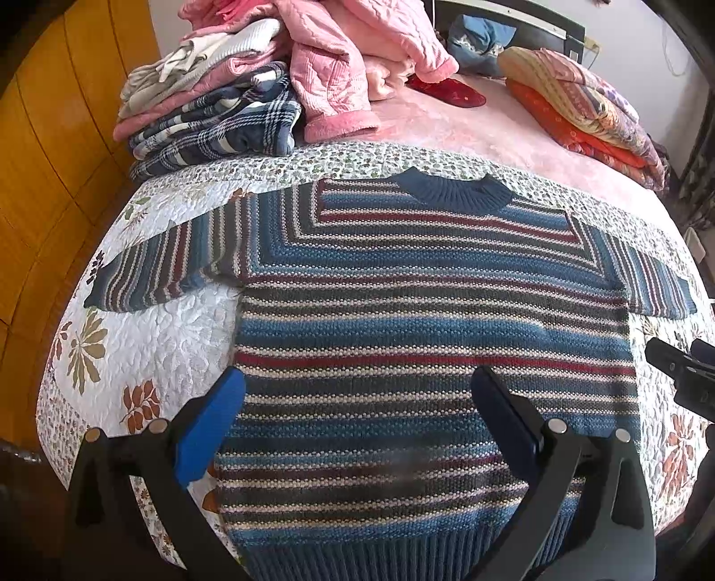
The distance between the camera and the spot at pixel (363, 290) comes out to thirty centimetres.
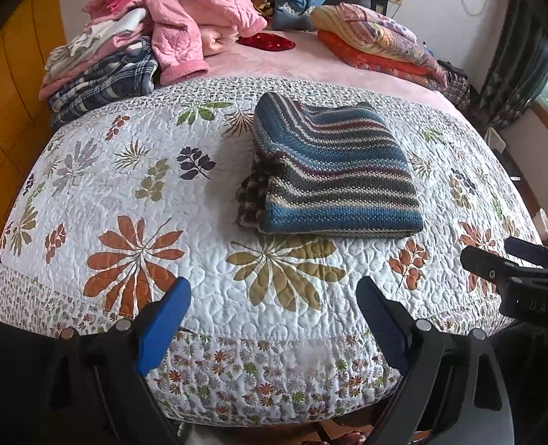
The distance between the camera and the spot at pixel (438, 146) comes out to forty-five centimetres.
